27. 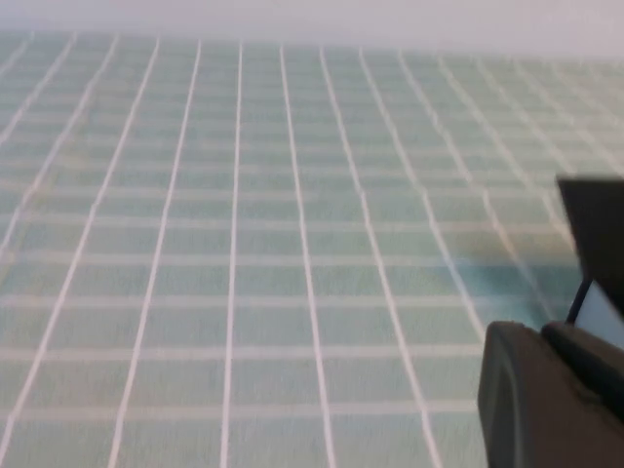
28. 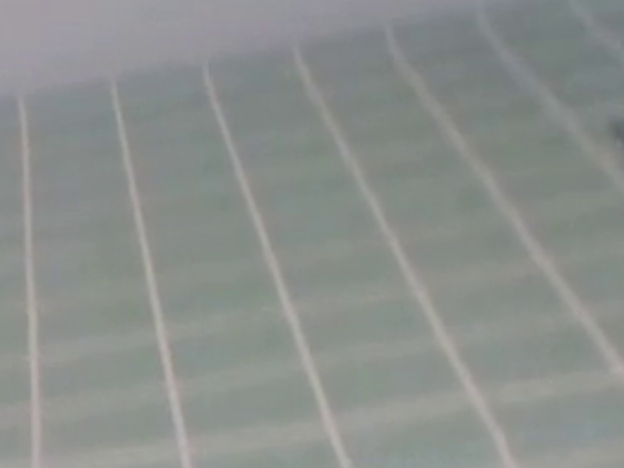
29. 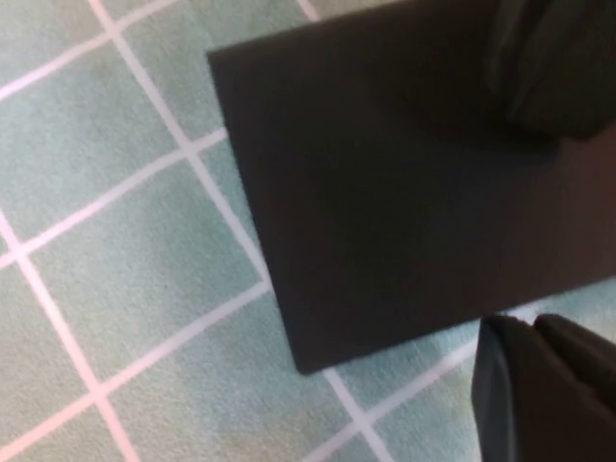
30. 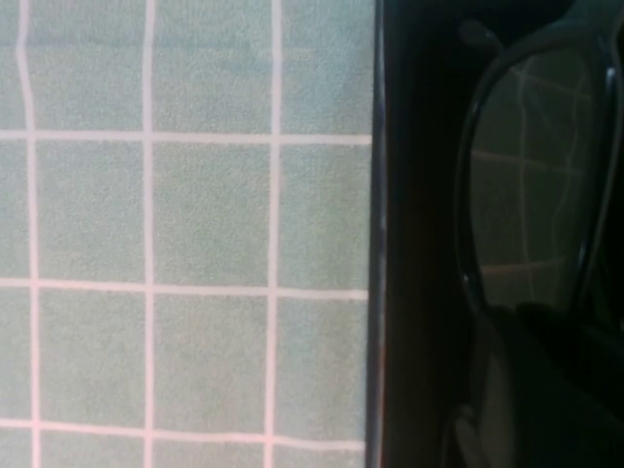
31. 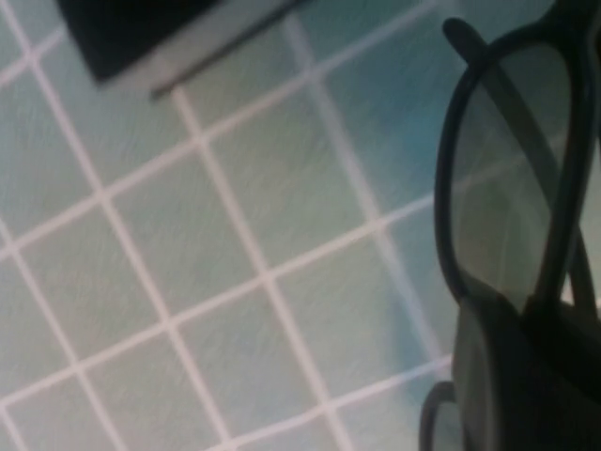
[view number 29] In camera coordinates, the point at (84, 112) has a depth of 155 millimetres.
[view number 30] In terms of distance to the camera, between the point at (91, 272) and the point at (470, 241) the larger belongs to the point at (91, 272).
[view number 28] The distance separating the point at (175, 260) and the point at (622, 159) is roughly 207 millimetres.
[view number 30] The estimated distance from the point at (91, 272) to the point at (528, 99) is 155 millimetres.
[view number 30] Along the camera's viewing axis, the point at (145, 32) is 202 millimetres out.
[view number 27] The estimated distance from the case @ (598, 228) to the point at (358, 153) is 223 millimetres.
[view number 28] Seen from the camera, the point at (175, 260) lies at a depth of 629 millimetres.
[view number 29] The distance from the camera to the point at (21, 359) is 139 millimetres.
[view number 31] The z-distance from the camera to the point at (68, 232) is 214 millimetres.
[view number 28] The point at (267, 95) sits 788 millimetres from the camera.
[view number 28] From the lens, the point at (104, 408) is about 529 millimetres away.
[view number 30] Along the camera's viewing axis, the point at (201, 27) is 201 millimetres out.
